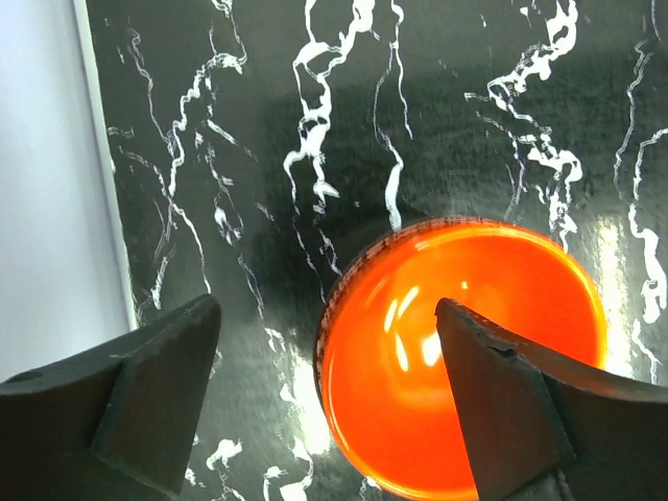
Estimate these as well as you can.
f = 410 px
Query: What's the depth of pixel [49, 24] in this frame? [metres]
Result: Roughly 0.203 m
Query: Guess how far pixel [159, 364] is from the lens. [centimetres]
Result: Roughly 9.9 cm
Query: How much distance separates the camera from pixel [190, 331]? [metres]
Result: Roughly 0.119 m
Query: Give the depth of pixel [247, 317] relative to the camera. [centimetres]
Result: Roughly 22.2 cm
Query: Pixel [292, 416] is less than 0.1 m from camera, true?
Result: Nope
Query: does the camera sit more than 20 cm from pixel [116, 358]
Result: Nope
